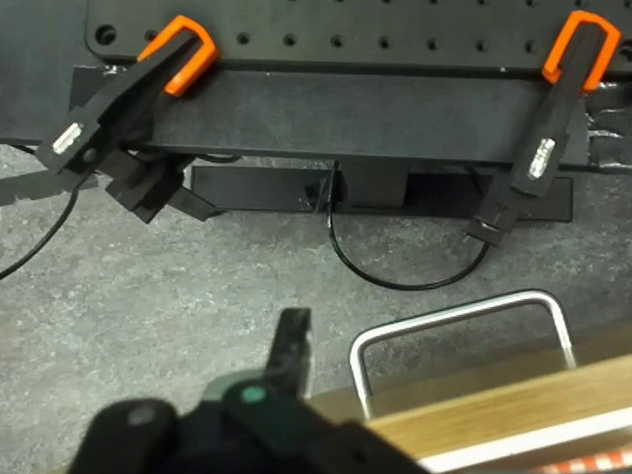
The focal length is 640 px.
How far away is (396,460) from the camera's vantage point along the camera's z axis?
0.090 meters

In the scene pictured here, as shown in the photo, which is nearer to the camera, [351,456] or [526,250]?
[351,456]

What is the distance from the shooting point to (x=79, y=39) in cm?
37.3

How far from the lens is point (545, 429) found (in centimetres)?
24.7

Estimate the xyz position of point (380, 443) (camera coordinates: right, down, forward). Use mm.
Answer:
(10, 31, 93)

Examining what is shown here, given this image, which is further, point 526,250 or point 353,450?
point 526,250

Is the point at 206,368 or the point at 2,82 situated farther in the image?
the point at 206,368

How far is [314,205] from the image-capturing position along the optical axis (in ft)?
3.371

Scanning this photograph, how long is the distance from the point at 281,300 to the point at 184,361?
19.8 centimetres

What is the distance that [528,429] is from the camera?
24.6cm

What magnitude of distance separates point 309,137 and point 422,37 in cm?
8.0

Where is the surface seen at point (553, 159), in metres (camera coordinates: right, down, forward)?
(0.110, -0.036, 0.291)

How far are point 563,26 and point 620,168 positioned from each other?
7.9 centimetres

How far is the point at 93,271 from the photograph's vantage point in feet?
3.786

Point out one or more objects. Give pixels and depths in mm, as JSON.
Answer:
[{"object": "handle", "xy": [449, 316], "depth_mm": 321}]

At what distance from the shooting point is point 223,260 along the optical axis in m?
1.121

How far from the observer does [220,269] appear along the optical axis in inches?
44.09

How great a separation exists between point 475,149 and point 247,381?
25.2 cm
